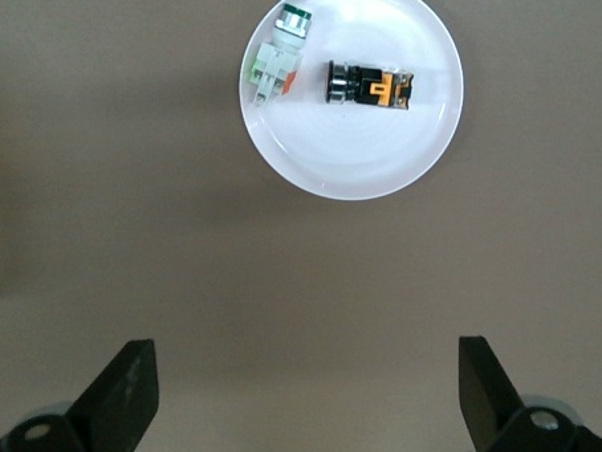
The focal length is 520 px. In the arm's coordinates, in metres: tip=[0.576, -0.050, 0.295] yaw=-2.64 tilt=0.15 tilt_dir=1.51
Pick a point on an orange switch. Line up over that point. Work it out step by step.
Orange switch: at (369, 86)
Going straight down, the gripper lands at: (352, 148)
Error right in the image ~ 0.015 m
Error up in the image ~ 0.057 m
Image right, in the arm's axes = (cos(yaw), sin(yaw)) = (cos(-2.64), sin(-2.64)) = (-0.877, -0.481)
Image up, in the arm's axes = (-sin(yaw), cos(yaw)) = (0.481, -0.877)
Move = error right * image right + error up * image up = 0.015 * (-0.877, -0.481) + 0.057 * (0.481, -0.877) = (0.014, -0.057) m
Goal = tip + move = (0.576, -0.050) + (0.014, -0.057) = (0.590, -0.107) m
Length of the move = sqrt(0.014**2 + (-0.057)**2) = 0.059 m
Lined up before moving (within 0.02 m)? 0.059 >= 0.02, so no
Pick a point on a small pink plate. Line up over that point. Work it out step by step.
Small pink plate: at (352, 178)
Going straight down, the gripper lands at: (352, 148)
Error right in the image ~ -0.001 m
Error up in the image ~ -0.026 m
Image right, in the arm's axes = (cos(yaw), sin(yaw)) = (cos(-2.64), sin(-2.64)) = (-0.877, -0.481)
Image up, in the arm's axes = (-sin(yaw), cos(yaw)) = (0.481, -0.877)
Move = error right * image right + error up * image up = -0.001 * (-0.877, -0.481) + (-0.026) * (0.481, -0.877) = (-0.012, 0.023) m
Goal = tip + move = (0.576, -0.050) + (-0.012, 0.023) = (0.564, -0.027) m
Length of the move = sqrt((-0.012)**2 + 0.023**2) = 0.026 m
Lined up before moving (within 0.02 m)? 0.026 >= 0.02, so no
